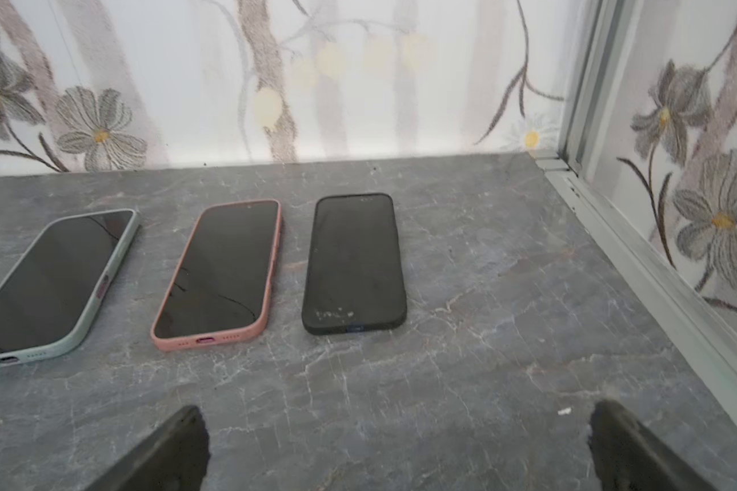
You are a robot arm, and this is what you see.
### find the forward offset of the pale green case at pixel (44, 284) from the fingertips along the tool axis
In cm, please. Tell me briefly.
Roughly 17.6 cm ahead of the tips.

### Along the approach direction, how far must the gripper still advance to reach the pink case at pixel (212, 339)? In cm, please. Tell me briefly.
Still 13.0 cm.

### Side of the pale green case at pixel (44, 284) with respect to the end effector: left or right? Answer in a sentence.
I'd say left.

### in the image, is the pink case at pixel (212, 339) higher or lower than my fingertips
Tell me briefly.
In the image, the pink case at pixel (212, 339) appears higher than the fingertips.

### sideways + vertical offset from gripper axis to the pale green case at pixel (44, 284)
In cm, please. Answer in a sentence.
You'd move 26.3 cm left and 9.2 cm down.

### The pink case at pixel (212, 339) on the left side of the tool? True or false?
True

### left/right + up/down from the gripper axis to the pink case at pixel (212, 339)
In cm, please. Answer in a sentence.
You'd move 11.9 cm left and 10.1 cm down.

